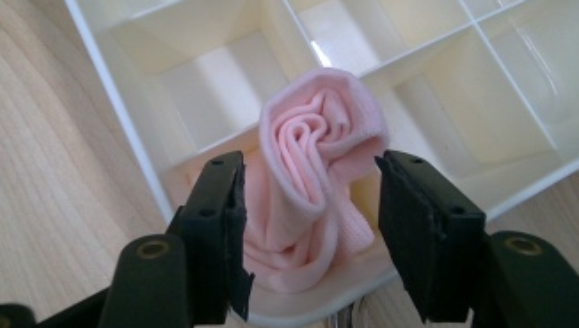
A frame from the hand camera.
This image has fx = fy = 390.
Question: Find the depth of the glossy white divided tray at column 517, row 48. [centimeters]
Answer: 20.0cm

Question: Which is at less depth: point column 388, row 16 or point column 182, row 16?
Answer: Point column 182, row 16

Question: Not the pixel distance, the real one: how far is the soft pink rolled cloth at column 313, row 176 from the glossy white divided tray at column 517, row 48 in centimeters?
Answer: 15.0cm

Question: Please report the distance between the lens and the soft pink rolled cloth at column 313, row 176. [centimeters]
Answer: 12.2cm

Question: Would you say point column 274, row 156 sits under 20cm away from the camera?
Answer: Yep

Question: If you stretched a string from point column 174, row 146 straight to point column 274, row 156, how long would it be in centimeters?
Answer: 6.9cm

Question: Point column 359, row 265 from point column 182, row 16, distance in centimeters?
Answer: 11.5cm

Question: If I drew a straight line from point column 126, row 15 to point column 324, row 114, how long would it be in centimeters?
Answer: 12.4cm

